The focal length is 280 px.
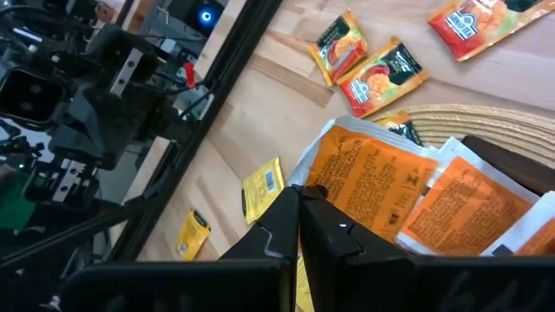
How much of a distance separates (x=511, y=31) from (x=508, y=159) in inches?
5.26

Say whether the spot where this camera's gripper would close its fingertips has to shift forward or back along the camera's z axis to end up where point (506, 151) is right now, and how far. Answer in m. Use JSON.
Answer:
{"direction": "forward", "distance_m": 0.041}

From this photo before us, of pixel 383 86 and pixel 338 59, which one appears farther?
pixel 338 59

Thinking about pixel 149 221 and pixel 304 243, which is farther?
pixel 149 221

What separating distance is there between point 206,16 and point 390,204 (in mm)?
2043

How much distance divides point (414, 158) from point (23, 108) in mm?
309

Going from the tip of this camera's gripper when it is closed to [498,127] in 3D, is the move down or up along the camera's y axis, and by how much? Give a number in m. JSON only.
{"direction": "up", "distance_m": 0.038}

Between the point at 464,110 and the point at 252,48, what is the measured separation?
0.34 meters

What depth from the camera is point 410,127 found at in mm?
249

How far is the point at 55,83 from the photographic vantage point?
251 millimetres

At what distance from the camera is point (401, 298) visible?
0.04 m

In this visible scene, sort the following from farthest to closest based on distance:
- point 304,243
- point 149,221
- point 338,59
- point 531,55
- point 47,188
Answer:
point 149,221, point 338,59, point 47,188, point 531,55, point 304,243

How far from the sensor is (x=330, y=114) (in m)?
0.32

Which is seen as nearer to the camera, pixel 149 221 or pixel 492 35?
pixel 492 35

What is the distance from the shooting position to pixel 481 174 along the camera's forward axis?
15.3 cm

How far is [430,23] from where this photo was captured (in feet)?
0.86

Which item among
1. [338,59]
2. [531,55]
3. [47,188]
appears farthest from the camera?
[338,59]

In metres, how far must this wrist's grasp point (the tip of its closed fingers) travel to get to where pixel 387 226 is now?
0.04

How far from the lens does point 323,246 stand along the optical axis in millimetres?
71

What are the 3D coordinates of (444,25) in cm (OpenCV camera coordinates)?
(15.3, -11.6, 25.3)

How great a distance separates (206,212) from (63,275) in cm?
211.5

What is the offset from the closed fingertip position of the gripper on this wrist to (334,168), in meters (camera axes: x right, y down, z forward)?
(0.013, -0.013, 0.005)

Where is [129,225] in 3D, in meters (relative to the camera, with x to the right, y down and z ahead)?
(-0.291, 0.144, 0.562)

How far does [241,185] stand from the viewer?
39.5 centimetres

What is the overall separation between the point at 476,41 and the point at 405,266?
0.27 meters

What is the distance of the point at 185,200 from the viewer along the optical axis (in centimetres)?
48.6

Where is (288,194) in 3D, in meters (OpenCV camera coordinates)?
(0.004, 0.014, 0.097)
